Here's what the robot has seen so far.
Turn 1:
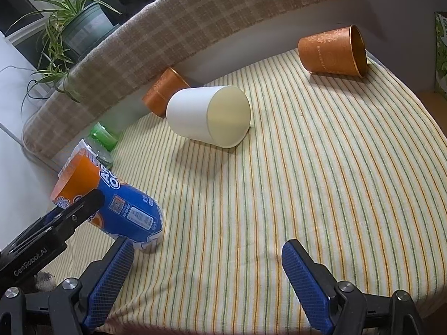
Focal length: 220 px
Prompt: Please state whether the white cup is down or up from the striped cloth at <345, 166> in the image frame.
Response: Up.

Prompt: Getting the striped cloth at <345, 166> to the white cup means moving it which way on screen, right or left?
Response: Left.

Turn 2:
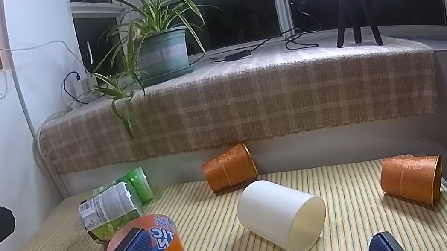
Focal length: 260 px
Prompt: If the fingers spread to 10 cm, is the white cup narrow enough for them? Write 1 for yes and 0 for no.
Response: 1

